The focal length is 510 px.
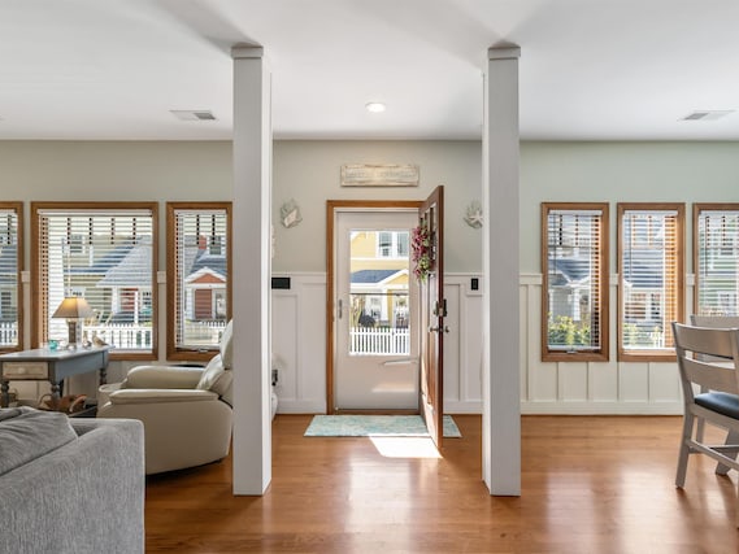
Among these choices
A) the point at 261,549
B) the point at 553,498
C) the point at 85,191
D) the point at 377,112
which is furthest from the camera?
the point at 85,191

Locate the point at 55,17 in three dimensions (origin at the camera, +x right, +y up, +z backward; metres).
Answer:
(-1.61, 1.33, -2.59)

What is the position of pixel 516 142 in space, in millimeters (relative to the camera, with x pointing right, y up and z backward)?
(836, 770, -2910)

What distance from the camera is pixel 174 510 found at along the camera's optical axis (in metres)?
2.74

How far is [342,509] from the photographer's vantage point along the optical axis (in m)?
2.76

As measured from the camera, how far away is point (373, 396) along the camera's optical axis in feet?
16.0

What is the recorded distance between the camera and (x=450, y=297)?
15.8 ft

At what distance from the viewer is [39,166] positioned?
15.5 ft

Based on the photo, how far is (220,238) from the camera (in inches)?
189

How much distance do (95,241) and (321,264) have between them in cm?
214

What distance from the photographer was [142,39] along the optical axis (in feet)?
9.29

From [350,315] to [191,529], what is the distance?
2634 mm

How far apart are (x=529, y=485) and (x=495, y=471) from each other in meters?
0.32

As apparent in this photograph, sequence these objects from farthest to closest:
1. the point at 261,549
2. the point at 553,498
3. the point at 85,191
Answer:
the point at 85,191, the point at 553,498, the point at 261,549

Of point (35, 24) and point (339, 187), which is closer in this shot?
point (35, 24)

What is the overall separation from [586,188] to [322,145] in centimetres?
252

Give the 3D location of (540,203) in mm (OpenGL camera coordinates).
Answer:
(1612, 697, -4804)

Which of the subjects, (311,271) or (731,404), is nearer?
(731,404)

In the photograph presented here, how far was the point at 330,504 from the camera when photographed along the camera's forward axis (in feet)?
9.28

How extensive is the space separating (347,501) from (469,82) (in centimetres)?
276

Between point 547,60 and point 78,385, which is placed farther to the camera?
point 78,385

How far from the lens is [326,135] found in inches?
184

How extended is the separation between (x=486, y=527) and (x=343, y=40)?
270 centimetres
